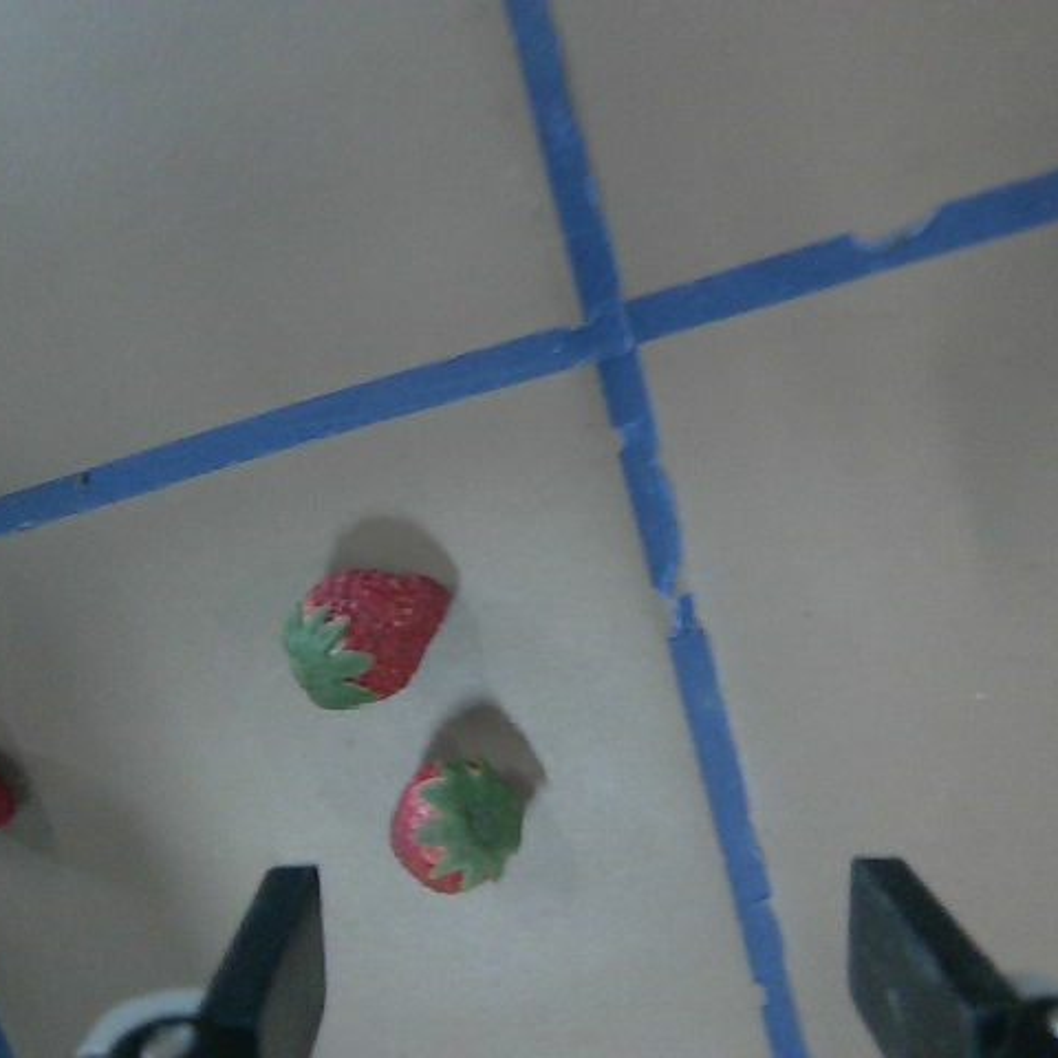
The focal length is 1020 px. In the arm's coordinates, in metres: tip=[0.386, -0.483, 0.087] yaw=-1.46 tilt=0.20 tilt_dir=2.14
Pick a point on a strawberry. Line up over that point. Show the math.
Strawberry: pixel (360, 629)
Going straight down, the gripper lands at: (625, 693)
Error right in the image ≈ -0.059 m
Error up in the image ≈ 0.022 m
Image right, in the arm's axes = (cos(yaw), sin(yaw)) = (cos(-1.46), sin(-1.46)) = (0.111, -0.994)
Image up, in the arm's axes = (-sin(yaw), cos(yaw)) = (0.994, 0.111)
Move = error right * image right + error up * image up = -0.059 * (0.111, -0.994) + 0.022 * (0.994, 0.111) = (0.015, 0.061) m
Target = tip + move = (0.386, -0.483) + (0.015, 0.061) = (0.401, -0.422) m
Distance to move = sqrt(0.015^2 + 0.061^2) = 0.063 m
Lined up before moving (within 0.02 m)? 0.063 >= 0.02, so no
